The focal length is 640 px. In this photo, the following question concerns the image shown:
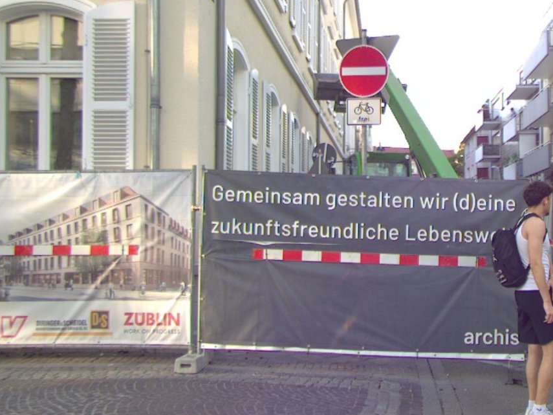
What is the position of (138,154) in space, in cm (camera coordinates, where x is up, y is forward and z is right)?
(57, 767, -153)

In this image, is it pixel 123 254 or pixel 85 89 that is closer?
pixel 123 254

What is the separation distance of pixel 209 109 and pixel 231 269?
85.5 inches

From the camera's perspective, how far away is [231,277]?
6746 millimetres

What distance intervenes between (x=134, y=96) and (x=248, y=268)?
2405mm

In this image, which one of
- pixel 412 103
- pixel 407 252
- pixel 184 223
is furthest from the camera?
pixel 412 103

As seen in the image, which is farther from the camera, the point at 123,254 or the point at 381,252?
the point at 123,254

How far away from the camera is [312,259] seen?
6574 mm

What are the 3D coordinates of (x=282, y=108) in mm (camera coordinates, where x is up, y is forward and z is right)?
(1908, 13044, 166)

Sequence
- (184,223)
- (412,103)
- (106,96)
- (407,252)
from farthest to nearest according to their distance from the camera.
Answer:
1. (412,103)
2. (106,96)
3. (184,223)
4. (407,252)

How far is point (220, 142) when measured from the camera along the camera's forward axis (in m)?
8.20

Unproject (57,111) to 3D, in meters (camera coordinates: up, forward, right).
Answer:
(1.08, 8.01, -2.50)

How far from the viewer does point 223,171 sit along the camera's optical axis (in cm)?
831

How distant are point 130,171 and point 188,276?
1474 millimetres

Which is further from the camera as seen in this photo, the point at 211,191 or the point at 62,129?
the point at 62,129

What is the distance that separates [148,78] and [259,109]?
351cm

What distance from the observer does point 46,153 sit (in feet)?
26.4

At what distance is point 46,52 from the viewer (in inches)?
317

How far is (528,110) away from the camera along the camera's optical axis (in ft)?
114

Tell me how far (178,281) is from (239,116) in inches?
152

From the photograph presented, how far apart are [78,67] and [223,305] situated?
3.32 metres

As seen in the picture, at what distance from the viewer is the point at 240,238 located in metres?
6.72

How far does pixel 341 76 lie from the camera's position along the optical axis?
760 centimetres
